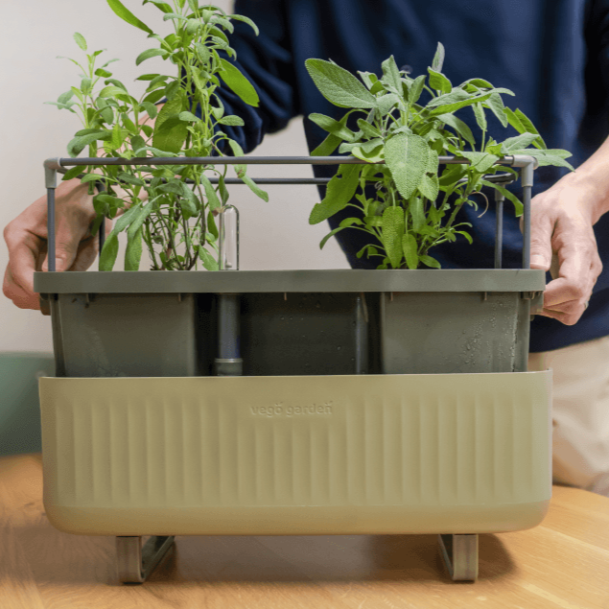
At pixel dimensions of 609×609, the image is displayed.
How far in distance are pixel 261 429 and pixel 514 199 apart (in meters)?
0.38

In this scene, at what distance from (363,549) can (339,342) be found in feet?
0.86

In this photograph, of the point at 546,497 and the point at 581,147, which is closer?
the point at 546,497

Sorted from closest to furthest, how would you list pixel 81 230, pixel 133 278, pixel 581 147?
1. pixel 133 278
2. pixel 81 230
3. pixel 581 147

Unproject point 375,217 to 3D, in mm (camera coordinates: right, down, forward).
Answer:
(79, -97, 538)

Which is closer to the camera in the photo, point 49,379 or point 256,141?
point 49,379

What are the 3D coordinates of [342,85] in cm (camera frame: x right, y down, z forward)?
(4, -21, 47)

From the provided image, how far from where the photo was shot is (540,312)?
0.51 m

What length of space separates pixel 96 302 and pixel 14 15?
73 centimetres

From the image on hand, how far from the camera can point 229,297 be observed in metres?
0.47

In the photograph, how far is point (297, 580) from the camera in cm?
49

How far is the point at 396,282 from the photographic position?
18.0 inches

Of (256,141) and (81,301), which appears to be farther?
(256,141)

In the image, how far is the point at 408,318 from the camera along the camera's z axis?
47cm

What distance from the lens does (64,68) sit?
2.92 ft

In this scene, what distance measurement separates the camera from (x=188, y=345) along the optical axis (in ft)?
1.56

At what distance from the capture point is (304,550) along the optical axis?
0.57m

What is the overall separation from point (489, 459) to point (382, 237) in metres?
0.25

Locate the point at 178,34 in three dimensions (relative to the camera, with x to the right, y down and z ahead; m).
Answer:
(-0.13, -0.27, 0.49)

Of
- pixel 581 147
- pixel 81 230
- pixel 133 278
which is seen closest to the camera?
pixel 133 278

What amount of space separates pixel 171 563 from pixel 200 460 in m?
0.16

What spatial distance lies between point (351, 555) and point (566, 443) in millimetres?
505

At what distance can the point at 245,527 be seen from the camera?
465 millimetres
